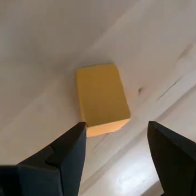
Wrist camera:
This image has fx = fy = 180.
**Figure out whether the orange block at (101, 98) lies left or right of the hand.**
Left, I think.

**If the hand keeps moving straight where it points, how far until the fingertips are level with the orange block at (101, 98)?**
0.6 in forward.

